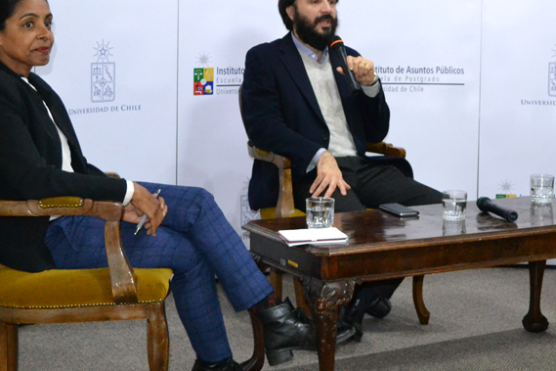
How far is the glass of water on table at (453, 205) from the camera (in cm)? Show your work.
Opposite edges: (454, 189), (454, 221)
Real span parallel to the image plane ≈ 10.7 cm
Span in pixels = 221 − 189 = 32 px
Focal length ≈ 870 px
Distance from the camera = focal length × real span / span in pixels = 870 × 10.7 / 32 = 290.9 cm
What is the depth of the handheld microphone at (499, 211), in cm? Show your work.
Opposite edges: (476, 200), (516, 220)
Real span parallel to the image plane ≈ 15.7 cm
Span in pixels = √((516 − 476)² + (220 − 200)²) = 45 px
Distance from the camera = focal length × real span / span in pixels = 870 × 15.7 / 45 = 303.5 cm
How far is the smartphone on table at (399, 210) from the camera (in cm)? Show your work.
Opposite edges: (380, 204), (417, 216)
Real span parallel to the image plane ≈ 14.3 cm
Span in pixels = √((417 − 380)² + (216 − 204)²) = 39 px
Distance from the camera = focal length × real span / span in pixels = 870 × 14.3 / 39 = 319.0 cm
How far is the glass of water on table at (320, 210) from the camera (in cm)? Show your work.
Opposite edges: (320, 196), (320, 228)
Real span parallel to the image plane ≈ 10.0 cm
Span in pixels = 228 − 196 = 32 px
Distance from the camera = focal length × real span / span in pixels = 870 × 10.0 / 32 = 271.9 cm
